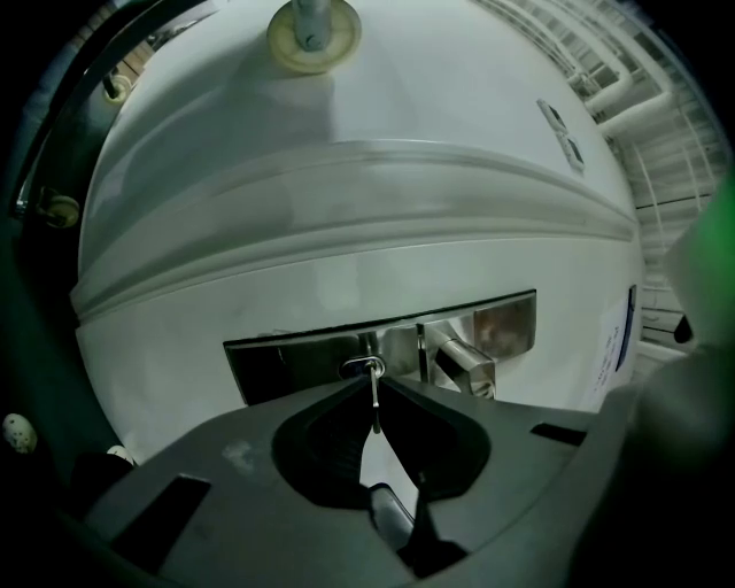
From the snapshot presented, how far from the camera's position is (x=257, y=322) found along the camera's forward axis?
0.426ft

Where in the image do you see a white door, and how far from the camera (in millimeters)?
(345, 207), 138 millimeters

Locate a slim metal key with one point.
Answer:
(376, 405)

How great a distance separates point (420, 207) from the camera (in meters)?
0.143

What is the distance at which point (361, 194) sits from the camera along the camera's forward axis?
13.8 cm

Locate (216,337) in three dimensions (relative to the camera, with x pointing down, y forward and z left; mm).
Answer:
(42, 129, 144)

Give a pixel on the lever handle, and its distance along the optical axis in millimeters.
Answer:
[465, 363], 100 millimeters

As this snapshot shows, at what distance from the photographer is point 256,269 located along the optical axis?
0.131 metres

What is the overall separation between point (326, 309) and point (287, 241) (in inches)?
2.62

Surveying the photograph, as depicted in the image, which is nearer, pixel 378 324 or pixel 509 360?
pixel 378 324

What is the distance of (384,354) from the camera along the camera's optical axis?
13.0cm

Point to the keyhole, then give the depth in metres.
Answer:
[363, 368], 0.129 metres

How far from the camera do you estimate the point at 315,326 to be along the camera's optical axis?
5.22 inches

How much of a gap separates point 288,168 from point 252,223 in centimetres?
6.1

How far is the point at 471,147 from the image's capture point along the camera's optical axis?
14.2cm

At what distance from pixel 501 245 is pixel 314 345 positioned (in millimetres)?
192

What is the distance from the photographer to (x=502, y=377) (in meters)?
0.158

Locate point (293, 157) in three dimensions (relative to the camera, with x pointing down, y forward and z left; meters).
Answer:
(-0.128, 0.131, 0.072)

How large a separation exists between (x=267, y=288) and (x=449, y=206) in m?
0.179

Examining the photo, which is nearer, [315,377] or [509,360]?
[315,377]
